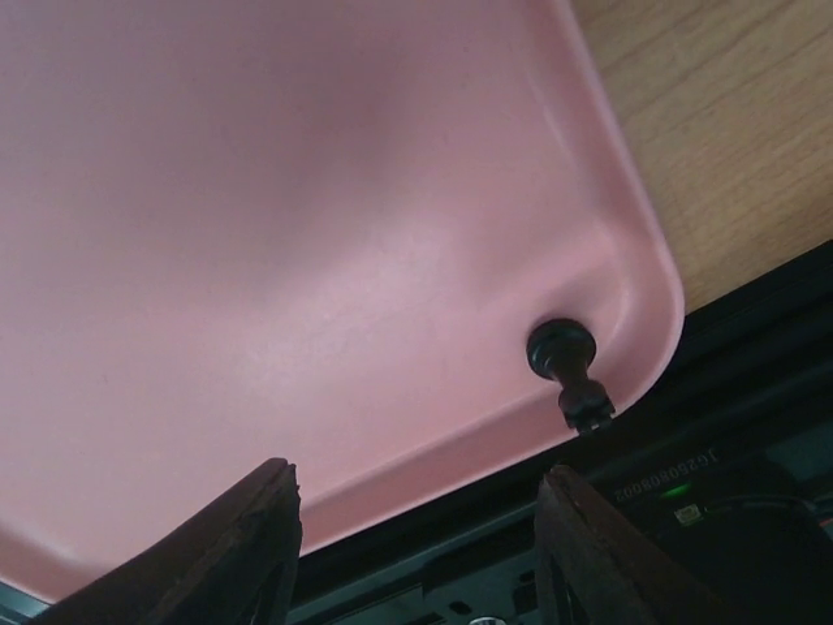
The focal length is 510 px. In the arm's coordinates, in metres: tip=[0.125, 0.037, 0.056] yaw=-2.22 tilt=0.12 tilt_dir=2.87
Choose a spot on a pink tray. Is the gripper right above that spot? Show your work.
Pink tray: pixel (296, 222)
Going straight down, the gripper lands at: (416, 343)
Offset right in the image ≈ -0.027 m
Offset up in the image ≈ 0.035 m
Image right, in the arm's axes = (cos(yaw), sin(yaw)) = (cos(-2.22), sin(-2.22)) = (-0.605, -0.797)
Image up, in the arm's axes = (-sin(yaw), cos(yaw)) = (0.797, -0.605)
Move = offset right × image right + offset up × image up = -0.027 × (-0.605, -0.797) + 0.035 × (0.797, -0.605) = (0.044, 0.000) m
Goal = tip + move = (0.125, 0.037) + (0.044, 0.000) = (0.169, 0.037) m
Distance to move = √(0.044² + 0.000²) = 0.044 m
Lined up (within 0.02 m)? 0.044 ≥ 0.02, so no
